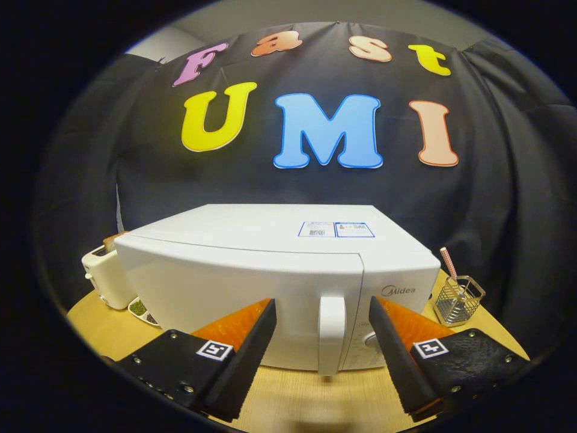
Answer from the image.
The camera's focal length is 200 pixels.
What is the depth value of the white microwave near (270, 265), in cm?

Looks like 14.2 cm.

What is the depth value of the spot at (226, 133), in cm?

Looks like 61.9 cm.

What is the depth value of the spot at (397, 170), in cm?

Looks like 52.7 cm.

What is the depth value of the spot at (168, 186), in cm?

Looks like 69.5 cm.

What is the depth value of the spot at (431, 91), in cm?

Looks like 43.8 cm.

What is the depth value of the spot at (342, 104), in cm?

Looks like 52.7 cm.

